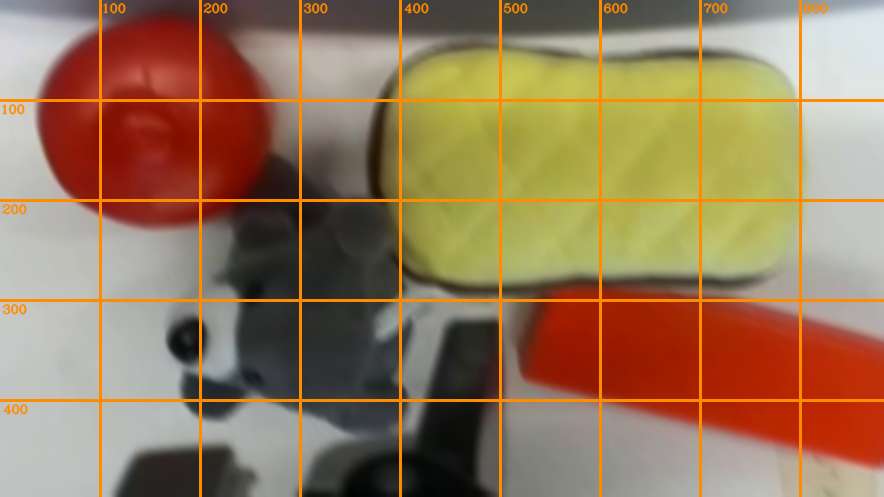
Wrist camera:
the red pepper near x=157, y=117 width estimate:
0.04 m
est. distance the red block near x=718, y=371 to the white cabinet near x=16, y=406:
0.16 m
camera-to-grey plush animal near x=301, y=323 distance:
0.21 m
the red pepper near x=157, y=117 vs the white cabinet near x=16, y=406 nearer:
the red pepper
